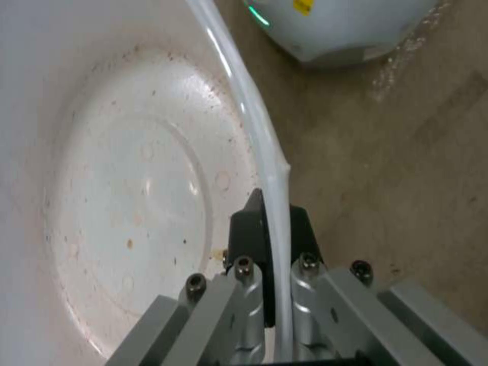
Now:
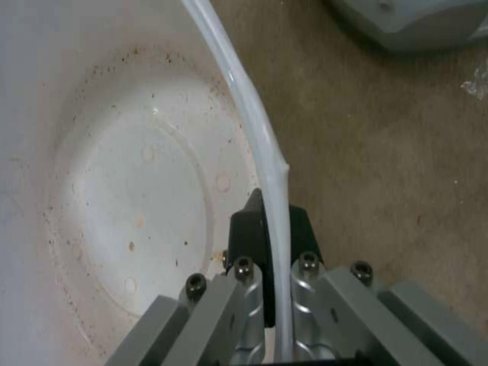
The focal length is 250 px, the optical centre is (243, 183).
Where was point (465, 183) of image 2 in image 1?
[374, 165]
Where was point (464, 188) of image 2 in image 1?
[373, 169]
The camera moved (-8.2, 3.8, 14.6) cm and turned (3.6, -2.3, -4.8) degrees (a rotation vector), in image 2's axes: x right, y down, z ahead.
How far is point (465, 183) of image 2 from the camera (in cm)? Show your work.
Same point in image 1: (374, 165)
Lens distortion: small, but non-square pixels can throw off triangulation
Depth ~ 52.1 cm
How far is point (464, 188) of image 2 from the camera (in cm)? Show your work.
Same point in image 1: (373, 169)
Lens distortion: small
With the camera's turn undone = (373, 169) rotated by (-3.6, 2.3, 4.8) degrees = (386, 196)
Parallax in x = 386 - 464 = -78 px
Pixels from centre = 386 - 243 = 143 px
Depth = (focal length * move right - pixels from centre * move ahead) / parallax = (250 * (-8.2) - 143 * 14.6) / (-78) = (-2050 - 2087.8) / (-78) = -4137.8 / (-78) = 53.0 cm
